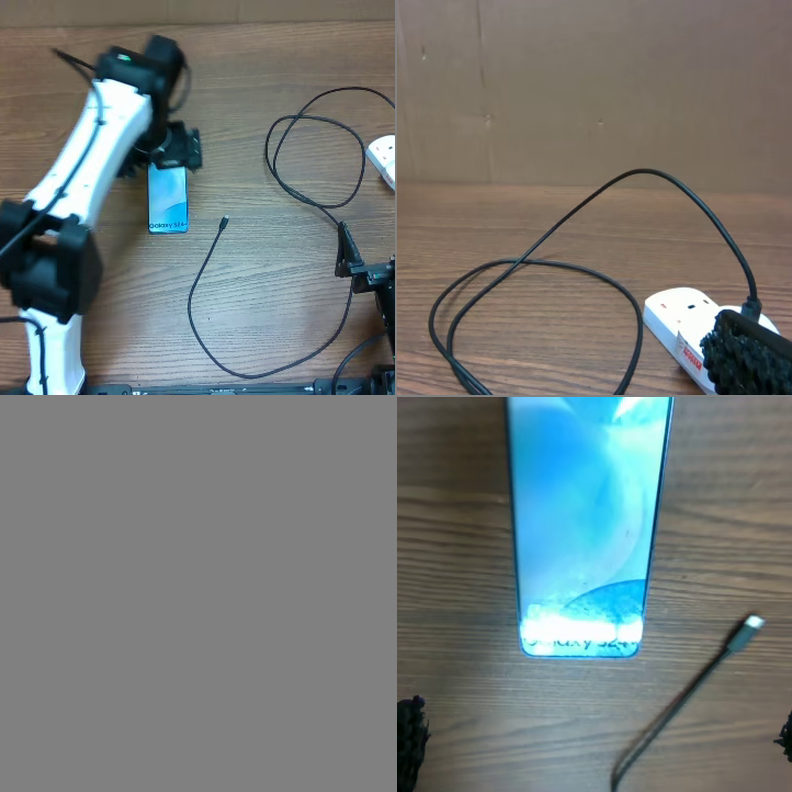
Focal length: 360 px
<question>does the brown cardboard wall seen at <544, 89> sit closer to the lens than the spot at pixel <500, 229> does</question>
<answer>No</answer>
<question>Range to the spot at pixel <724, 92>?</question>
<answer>0.581 m</answer>
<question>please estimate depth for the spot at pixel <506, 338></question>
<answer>0.320 m</answer>
